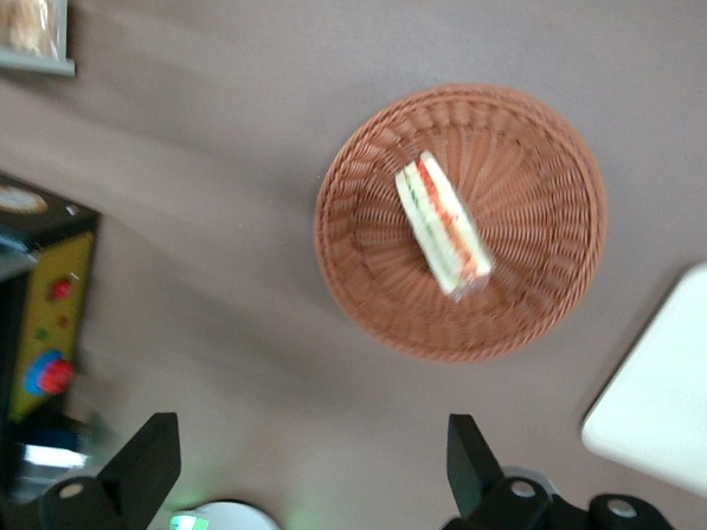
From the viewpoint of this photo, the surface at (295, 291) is 573 mm away.
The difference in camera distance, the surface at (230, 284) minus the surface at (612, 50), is 124 mm.
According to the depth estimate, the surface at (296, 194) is 535 mm from the camera.
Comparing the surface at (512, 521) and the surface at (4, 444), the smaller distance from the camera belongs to the surface at (512, 521).
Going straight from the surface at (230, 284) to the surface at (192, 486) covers 346 mm.
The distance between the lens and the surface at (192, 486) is 691 mm.
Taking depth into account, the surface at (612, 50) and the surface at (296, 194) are 356 mm apart.
